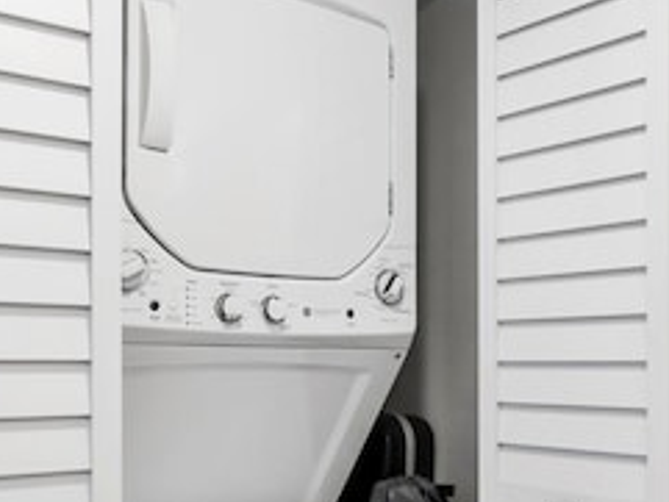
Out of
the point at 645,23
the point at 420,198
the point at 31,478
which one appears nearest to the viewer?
the point at 31,478

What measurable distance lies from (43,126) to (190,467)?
749mm

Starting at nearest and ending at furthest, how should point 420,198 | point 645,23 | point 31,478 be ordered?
1. point 31,478
2. point 645,23
3. point 420,198

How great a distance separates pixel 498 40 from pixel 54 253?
0.98 meters

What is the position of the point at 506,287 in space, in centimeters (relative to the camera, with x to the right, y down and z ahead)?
(33, 7, 176)

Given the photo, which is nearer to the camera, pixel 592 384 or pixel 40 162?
pixel 40 162

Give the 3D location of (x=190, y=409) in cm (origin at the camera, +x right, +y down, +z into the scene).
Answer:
(-27, 30, 172)

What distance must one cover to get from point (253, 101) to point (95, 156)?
473mm

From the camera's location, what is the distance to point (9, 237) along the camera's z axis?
4.09 ft

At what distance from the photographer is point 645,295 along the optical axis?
149cm

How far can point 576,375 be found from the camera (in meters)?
1.60

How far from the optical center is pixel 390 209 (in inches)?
74.7

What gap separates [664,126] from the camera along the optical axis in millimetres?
1494

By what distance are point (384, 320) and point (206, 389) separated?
38 cm

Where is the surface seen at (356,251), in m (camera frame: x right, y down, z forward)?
(0.05, 0.01, 1.84)

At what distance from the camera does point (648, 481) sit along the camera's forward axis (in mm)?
1443

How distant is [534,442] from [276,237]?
0.61 m

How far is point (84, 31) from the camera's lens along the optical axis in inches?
52.8

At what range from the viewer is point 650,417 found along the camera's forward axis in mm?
1456

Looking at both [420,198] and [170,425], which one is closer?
[170,425]

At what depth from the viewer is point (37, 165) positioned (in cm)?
128

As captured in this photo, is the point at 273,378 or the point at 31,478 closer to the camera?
the point at 31,478

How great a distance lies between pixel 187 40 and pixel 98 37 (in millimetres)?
342
